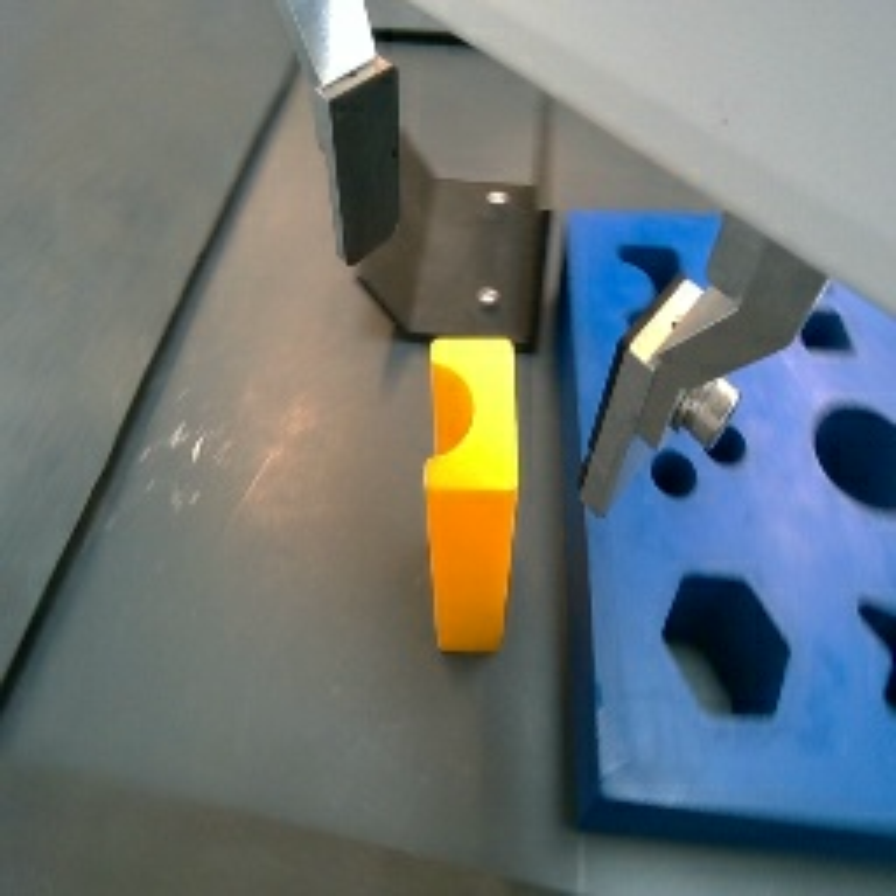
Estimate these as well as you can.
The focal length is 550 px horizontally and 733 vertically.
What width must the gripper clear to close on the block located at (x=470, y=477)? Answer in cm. Approx. 2.7 cm.
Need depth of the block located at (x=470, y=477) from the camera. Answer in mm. Approx. 167 mm.
